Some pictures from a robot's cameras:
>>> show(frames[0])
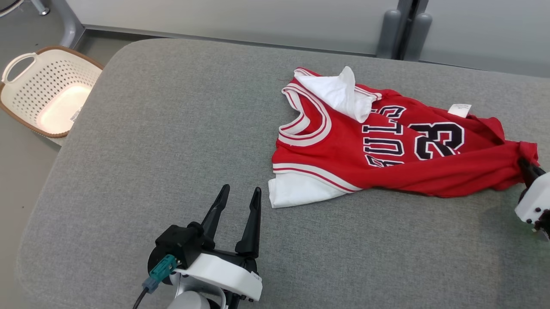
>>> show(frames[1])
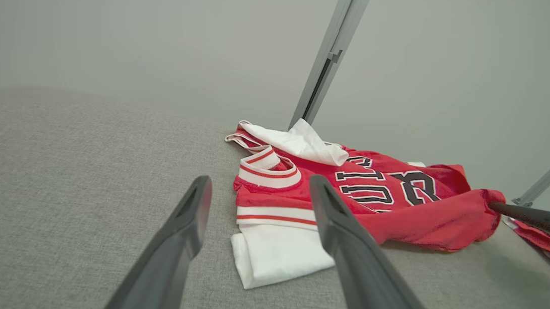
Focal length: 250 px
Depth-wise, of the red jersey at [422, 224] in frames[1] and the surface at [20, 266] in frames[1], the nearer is the surface at [20, 266] in frames[1].
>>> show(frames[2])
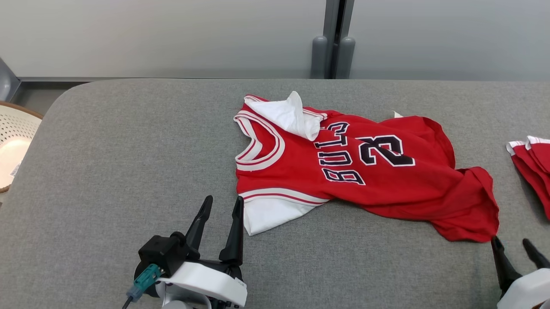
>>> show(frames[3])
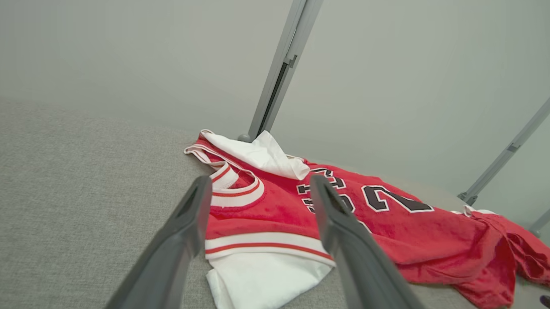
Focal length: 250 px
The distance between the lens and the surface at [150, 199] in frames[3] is 237 mm.
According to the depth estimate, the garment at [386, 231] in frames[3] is 290 mm from the camera.
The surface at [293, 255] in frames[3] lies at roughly 224 mm from the camera.
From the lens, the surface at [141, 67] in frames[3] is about 615 mm away.
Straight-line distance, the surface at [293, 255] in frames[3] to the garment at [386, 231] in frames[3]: 133 mm.
